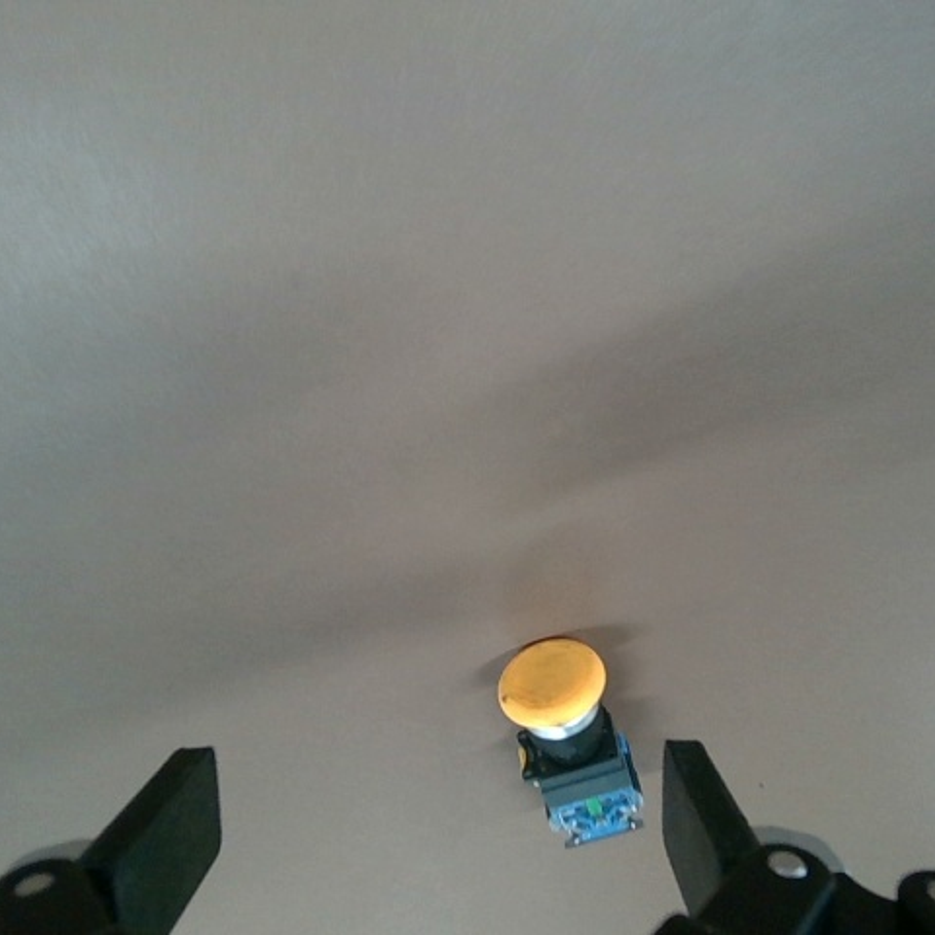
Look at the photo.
(1) Tell me the along-axis distance from the gripper's tips to the yellow button. Use inches. Digits only.
Solution: 3.8
(2) Relative to the gripper, how far over to the left or right is the yellow button? Use inches.
Solution: right: 1.2
